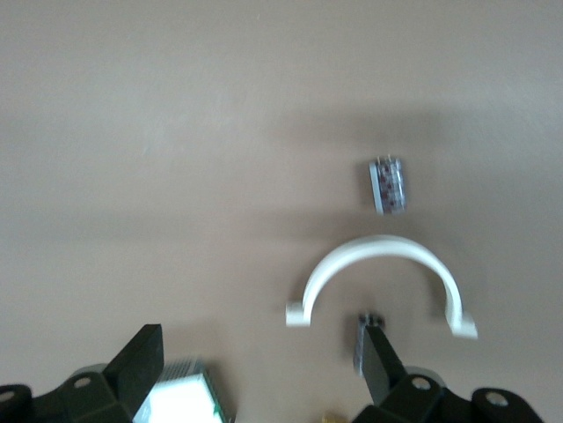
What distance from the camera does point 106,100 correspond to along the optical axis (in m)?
0.33

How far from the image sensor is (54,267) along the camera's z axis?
383mm

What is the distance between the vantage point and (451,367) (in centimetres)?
39.4

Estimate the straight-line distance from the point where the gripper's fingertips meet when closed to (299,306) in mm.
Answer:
214

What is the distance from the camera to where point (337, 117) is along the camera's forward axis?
0.33 m

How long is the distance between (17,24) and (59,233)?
20.6 centimetres

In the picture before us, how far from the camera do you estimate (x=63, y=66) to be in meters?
0.33

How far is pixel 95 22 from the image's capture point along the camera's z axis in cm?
31.6

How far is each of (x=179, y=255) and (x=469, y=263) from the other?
31.2 cm

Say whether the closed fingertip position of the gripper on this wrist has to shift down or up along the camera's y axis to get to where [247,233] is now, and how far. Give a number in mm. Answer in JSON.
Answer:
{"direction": "up", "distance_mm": 43}

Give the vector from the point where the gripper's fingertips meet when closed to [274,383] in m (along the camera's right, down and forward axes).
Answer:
(-0.002, 0.142, 0.247)

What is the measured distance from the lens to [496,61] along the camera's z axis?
31.0 centimetres

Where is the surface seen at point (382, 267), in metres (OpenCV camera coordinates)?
(0.105, 0.056, 0.366)

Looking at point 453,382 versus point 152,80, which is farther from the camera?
point 453,382

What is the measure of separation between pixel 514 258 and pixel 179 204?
35.8 cm

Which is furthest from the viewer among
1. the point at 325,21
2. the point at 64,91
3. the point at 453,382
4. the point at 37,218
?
the point at 453,382

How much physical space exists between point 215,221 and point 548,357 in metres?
0.41

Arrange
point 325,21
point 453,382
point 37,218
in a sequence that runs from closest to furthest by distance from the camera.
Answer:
point 325,21 < point 37,218 < point 453,382

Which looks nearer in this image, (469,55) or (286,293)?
(469,55)

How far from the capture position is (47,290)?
0.39m

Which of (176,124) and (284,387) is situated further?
(284,387)

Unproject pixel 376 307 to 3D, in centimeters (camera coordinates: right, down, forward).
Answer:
(10.3, 10.2, 37.9)

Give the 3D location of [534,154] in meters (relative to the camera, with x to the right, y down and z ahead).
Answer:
(0.244, -0.059, 0.329)

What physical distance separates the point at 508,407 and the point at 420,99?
0.29 metres

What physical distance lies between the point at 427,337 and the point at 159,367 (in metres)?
0.33

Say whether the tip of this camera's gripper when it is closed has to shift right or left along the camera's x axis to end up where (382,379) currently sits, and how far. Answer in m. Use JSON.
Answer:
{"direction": "right", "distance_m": 0.045}

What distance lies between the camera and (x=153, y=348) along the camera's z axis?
141 mm
